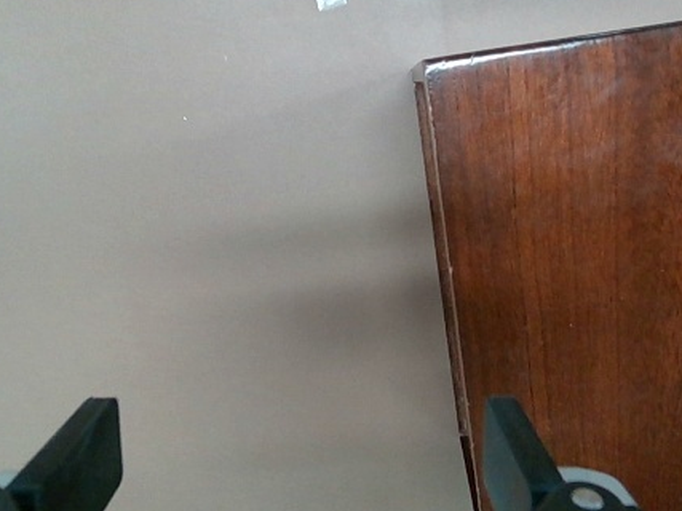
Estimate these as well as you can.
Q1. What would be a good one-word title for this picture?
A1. Woodgrain

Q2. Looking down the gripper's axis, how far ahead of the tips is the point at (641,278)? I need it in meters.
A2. 0.167 m

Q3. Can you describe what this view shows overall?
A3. A plain, greyish-beige surface with soft shadows fills the left and middle of the view, with a small pale patch at the top edge. On the right is a glossy, reddish-brown wooden piece with visible grain. Two dark gripper fingers poke in from the bottom.

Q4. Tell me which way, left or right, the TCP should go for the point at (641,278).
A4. Right

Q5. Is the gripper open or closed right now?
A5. It's open.

